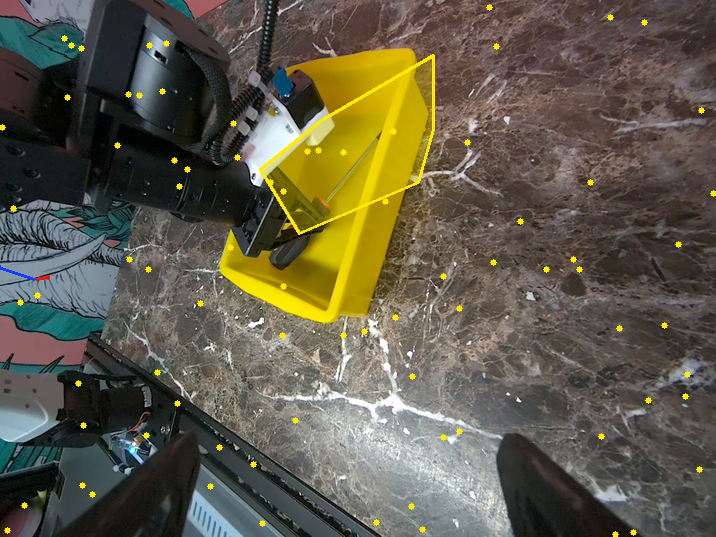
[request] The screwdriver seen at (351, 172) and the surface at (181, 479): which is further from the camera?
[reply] The farther one is the screwdriver seen at (351, 172).
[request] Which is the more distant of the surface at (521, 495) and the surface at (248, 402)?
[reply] the surface at (248, 402)
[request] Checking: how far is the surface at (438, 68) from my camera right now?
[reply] The depth is 341 mm.
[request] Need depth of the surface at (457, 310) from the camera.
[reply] The depth is 280 mm.
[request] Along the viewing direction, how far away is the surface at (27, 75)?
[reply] The camera is 173 mm from the surface at (27, 75).
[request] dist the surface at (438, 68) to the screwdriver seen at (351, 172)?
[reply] My estimate is 140 mm.
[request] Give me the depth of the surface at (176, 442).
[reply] The camera is 83 mm from the surface at (176, 442).
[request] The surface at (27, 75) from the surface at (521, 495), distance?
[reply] Estimated: 303 mm.
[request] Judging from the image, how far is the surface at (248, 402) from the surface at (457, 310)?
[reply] 287 mm or so.
